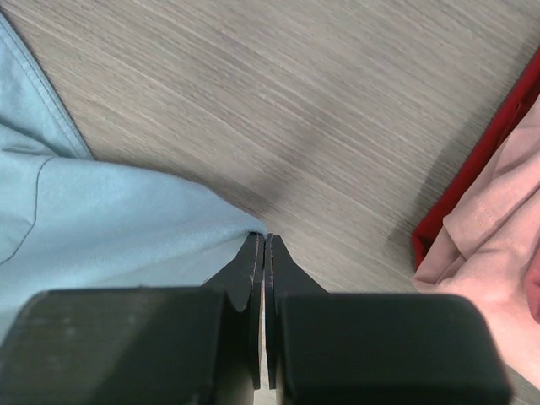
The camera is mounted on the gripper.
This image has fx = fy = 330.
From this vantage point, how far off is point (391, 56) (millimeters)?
242
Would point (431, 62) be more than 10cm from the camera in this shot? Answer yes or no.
Yes.
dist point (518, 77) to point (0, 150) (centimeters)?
37.6
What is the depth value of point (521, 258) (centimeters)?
18.1
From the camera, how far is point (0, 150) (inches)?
8.7
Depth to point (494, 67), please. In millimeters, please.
245
